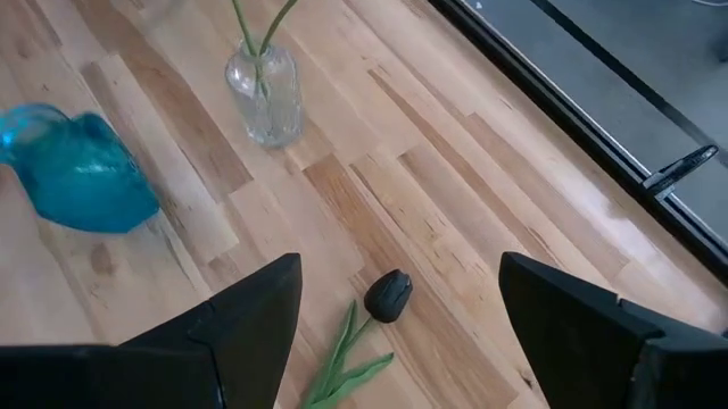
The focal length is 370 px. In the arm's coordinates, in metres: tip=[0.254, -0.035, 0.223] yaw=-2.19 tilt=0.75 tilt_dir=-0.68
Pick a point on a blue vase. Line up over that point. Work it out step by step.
Blue vase: pixel (69, 158)
Where the gripper would land: (367, 328)
Offset right in the picture ≈ -0.213 m
Offset up in the picture ≈ 0.104 m
Picture right, in the arm's axes = (cos(yaw), sin(yaw)) = (cos(-2.19), sin(-2.19)) = (-0.580, -0.814)
Picture up, in the arm's axes = (-sin(yaw), cos(yaw)) = (0.814, -0.580)
Move = offset right × picture right + offset up × picture up = -0.213 × (-0.580, -0.814) + 0.104 × (0.814, -0.580) = (0.208, 0.113) m
Goal = tip + move = (0.254, -0.035) + (0.208, 0.113) = (0.462, 0.078) m
Distance to move = √(0.208² + 0.113²) = 0.237 m
Already lined up (within 0.02 m)? 0.237 ≥ 0.02, so no
